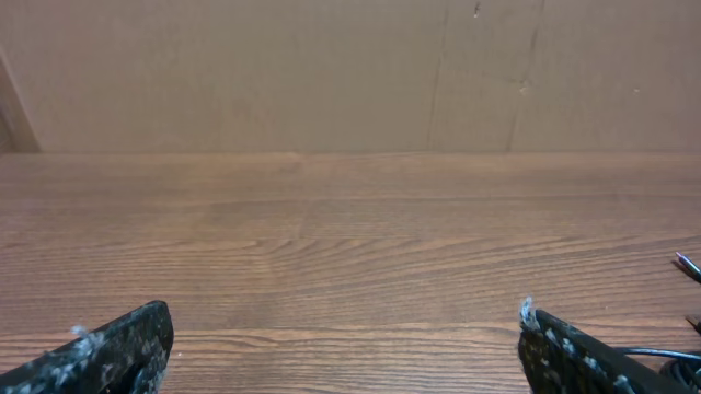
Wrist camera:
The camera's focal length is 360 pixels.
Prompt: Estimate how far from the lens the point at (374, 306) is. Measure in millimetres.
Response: The depth is 316 millimetres.

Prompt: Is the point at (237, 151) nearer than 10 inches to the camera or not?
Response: No.

